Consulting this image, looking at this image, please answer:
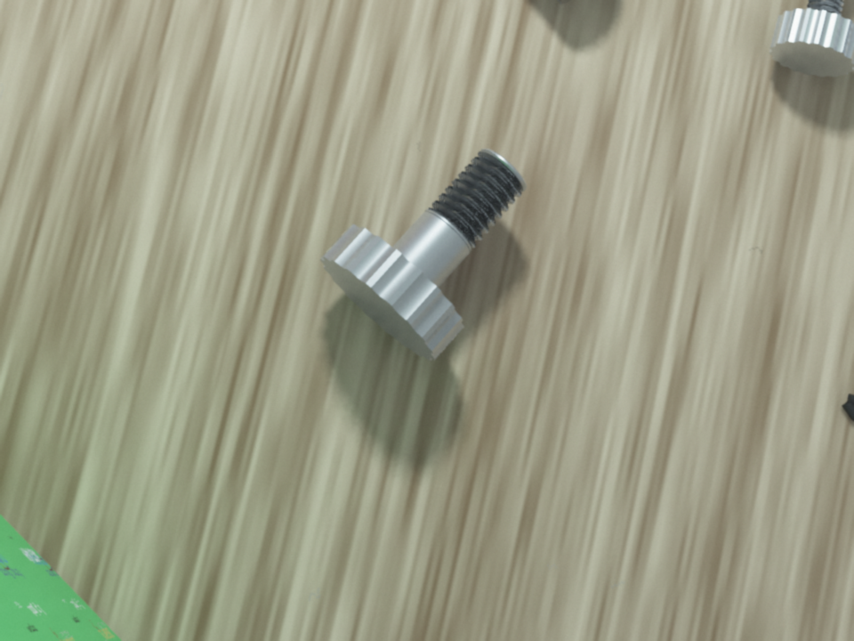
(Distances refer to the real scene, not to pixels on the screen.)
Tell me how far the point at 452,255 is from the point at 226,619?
0.135 meters

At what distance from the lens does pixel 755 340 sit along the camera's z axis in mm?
547

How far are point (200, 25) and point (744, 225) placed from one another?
0.638 feet

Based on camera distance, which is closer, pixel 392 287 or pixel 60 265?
pixel 392 287

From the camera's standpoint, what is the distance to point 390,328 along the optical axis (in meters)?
0.526

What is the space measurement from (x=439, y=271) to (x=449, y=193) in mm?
26

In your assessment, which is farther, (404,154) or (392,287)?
(404,154)

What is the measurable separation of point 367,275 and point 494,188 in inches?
2.08

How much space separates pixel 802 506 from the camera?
0.539 m

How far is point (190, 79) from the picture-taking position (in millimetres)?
545

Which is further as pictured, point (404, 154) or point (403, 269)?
point (404, 154)

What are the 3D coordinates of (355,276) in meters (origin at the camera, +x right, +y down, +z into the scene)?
(-0.022, -0.013, 0.494)

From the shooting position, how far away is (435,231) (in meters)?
0.509

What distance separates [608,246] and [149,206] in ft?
0.499

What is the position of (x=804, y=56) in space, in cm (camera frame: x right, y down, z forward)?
(12.6, -8.8, 54.8)

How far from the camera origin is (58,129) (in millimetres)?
538

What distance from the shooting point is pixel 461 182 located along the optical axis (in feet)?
1.697

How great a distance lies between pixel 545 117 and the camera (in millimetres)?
553

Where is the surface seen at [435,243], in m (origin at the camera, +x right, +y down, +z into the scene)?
(0.003, -0.024, 0.508)

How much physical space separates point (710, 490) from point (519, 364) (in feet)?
0.246

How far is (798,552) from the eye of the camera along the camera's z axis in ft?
1.761
